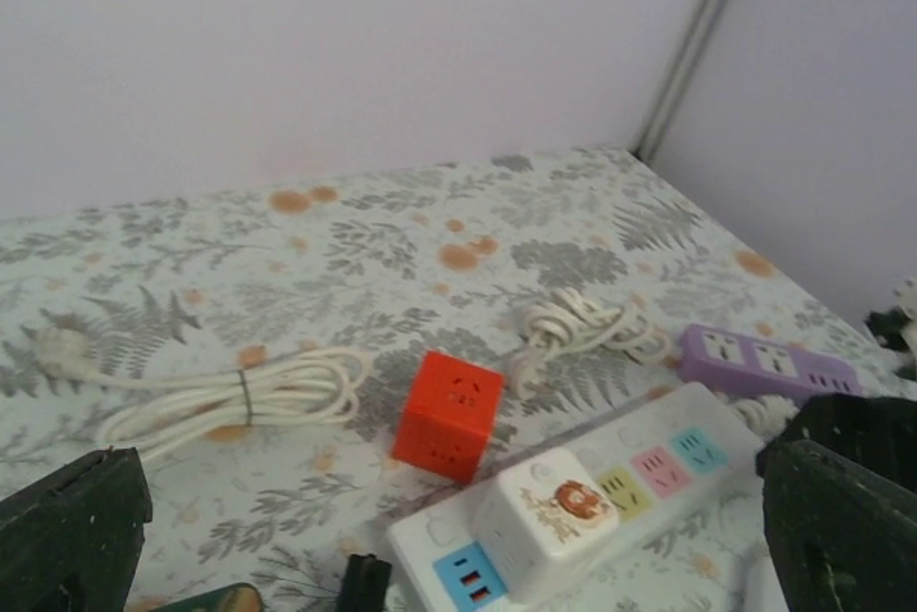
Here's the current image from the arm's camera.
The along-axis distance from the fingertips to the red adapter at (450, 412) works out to 0.273 m.
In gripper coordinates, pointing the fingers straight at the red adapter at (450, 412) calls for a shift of 0.003 m right and 0.211 m down.
